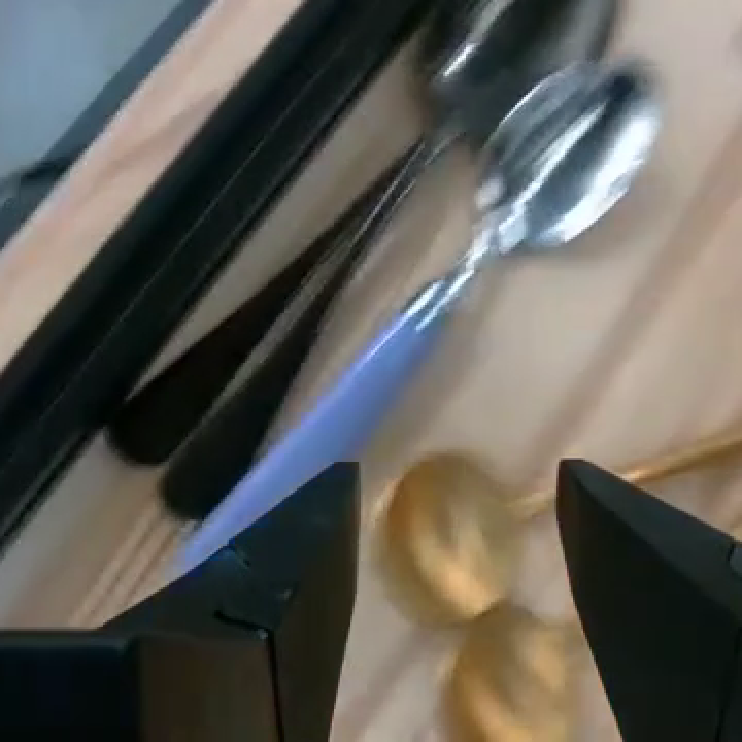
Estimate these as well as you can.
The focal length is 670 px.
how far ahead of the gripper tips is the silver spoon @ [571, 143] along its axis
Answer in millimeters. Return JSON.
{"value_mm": 77}
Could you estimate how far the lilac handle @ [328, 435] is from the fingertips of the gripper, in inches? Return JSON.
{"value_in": 2.1}
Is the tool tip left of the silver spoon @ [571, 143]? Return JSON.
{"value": true}
